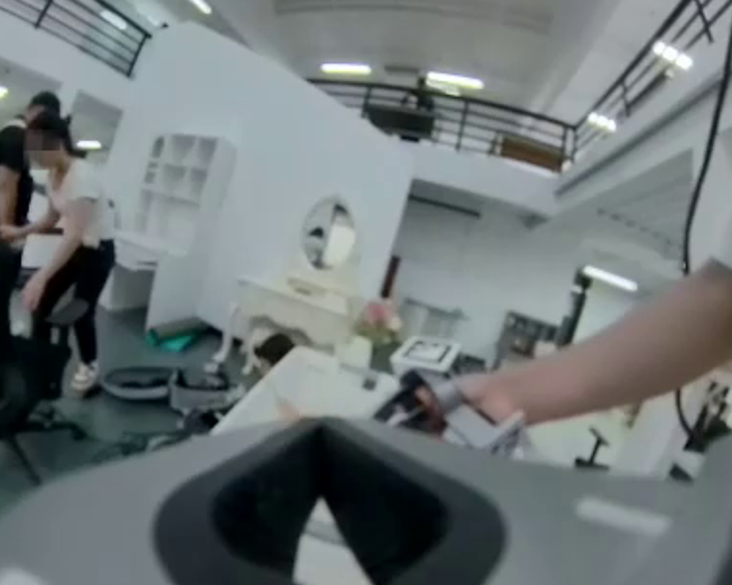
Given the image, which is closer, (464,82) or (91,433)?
(91,433)

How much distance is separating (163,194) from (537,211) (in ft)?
13.60

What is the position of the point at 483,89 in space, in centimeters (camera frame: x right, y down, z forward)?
(270.9, -434.5, 544.2)

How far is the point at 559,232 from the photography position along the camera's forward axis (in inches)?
169.87

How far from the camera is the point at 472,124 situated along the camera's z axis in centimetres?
366.6

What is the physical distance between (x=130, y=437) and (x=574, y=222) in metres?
4.99

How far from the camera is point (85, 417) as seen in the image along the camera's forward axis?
104.8cm

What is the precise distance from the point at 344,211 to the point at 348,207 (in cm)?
6.0

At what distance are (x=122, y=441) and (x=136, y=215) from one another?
91.42 inches

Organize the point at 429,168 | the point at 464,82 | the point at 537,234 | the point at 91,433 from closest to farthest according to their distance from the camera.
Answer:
the point at 91,433 → the point at 429,168 → the point at 537,234 → the point at 464,82

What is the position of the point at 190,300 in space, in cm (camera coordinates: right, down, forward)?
(-164.1, 8.9, 242.2)

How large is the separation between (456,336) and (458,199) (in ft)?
7.09

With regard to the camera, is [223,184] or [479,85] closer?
[223,184]

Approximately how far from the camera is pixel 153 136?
7.351 feet

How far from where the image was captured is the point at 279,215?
233.9 centimetres

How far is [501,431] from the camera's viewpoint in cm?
25.1

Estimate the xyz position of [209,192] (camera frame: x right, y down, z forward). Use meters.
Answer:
(-1.373, -0.897, 2.251)

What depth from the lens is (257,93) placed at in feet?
7.47

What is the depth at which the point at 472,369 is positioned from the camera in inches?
169.11

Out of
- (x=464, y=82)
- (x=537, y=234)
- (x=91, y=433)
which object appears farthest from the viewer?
(x=464, y=82)

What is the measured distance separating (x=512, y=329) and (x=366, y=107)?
4029mm

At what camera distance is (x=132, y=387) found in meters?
1.40

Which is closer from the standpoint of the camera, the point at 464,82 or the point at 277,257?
the point at 277,257
